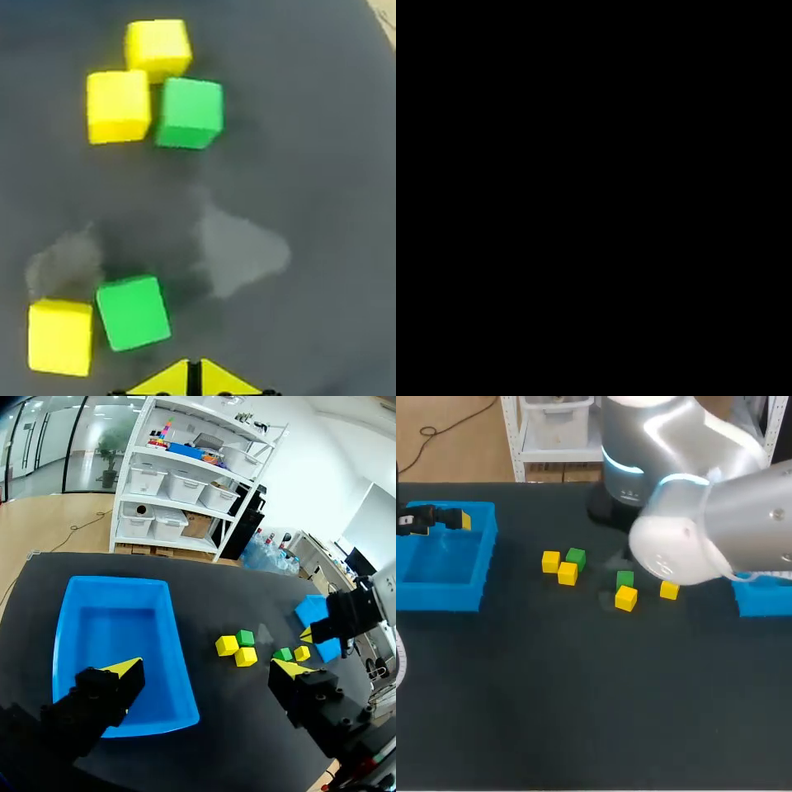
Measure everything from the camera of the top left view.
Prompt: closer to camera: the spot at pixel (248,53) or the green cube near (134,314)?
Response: green cube near (134,314)

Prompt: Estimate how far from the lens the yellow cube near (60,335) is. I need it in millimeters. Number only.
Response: 127

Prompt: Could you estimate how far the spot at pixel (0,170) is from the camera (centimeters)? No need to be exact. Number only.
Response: 16

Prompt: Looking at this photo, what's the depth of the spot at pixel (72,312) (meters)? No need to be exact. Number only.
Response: 0.13

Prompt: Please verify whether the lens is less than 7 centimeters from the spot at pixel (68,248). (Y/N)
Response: N.

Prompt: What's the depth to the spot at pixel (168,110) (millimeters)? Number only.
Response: 159

